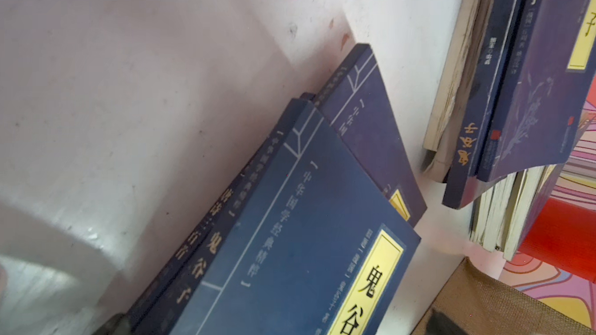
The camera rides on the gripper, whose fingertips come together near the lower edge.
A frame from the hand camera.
Query: how much to nudge the hand left or right for the navy softcover book at (352, 100)
Result: right 0.034 meters
Query: From the tips of the fingers, how far forward along the approach axis is the navy softcover book at (352, 100)?
Result: 0.068 meters
Query: Along the gripper frame's vertical axis, how far is the navy softcover book at (352, 100) from where the gripper points?
Result: up 0.052 meters
